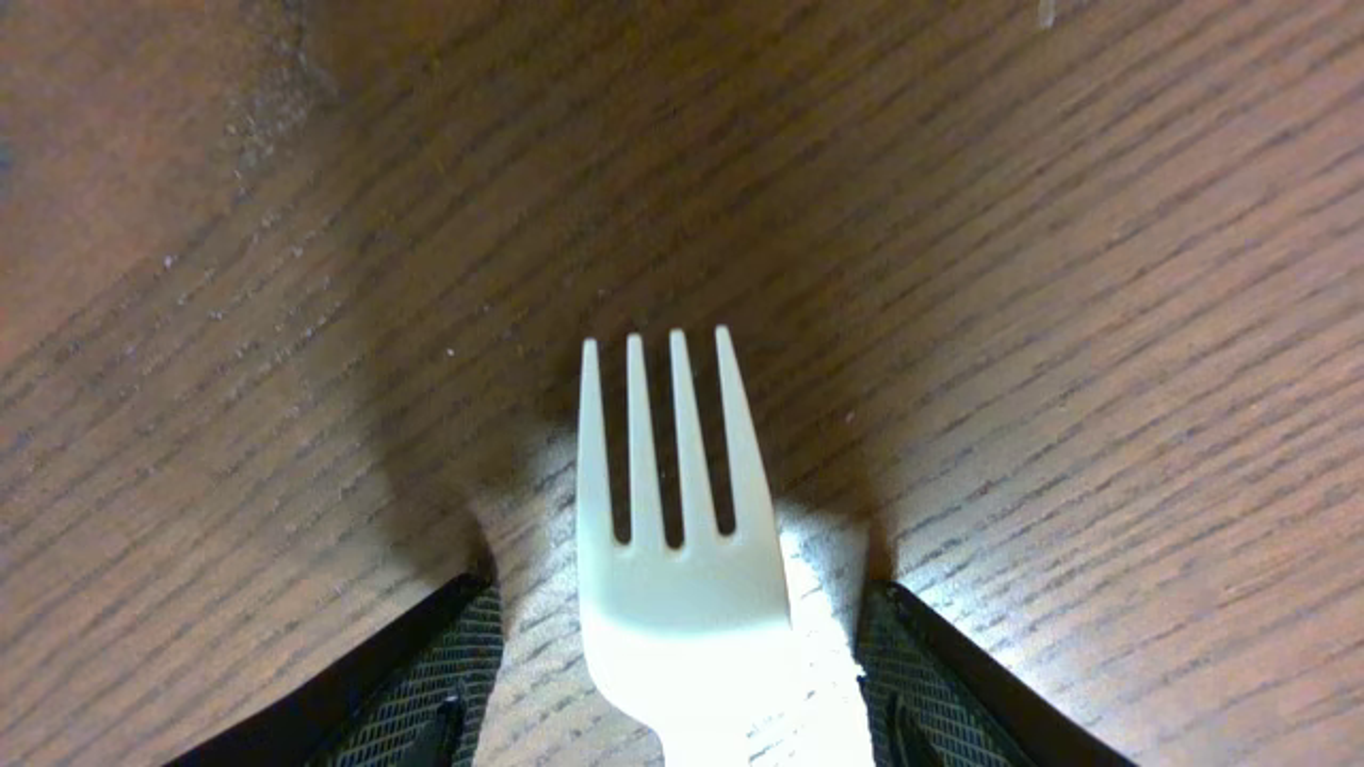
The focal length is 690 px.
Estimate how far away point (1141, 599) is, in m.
0.092
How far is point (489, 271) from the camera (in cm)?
7.9
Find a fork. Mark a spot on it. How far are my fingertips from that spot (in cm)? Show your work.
Where the fingertips would meet: at (674, 634), depth ≈ 9.5 cm
Fork: at (689, 640), depth ≈ 8.1 cm
Ahead = object depth - fingertip depth = 8.1 - 9.5 = -1.4 cm
Right of the fingertips ≈ 0.2 cm
Down from the fingertips ≈ -0.5 cm
Straight-line distance = sqrt(ahead^2 + right^2 + down^2) = sqrt((-1.4)^2 + 0.2^2 + (-0.5)^2) = 1.5 cm
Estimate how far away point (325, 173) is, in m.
0.075
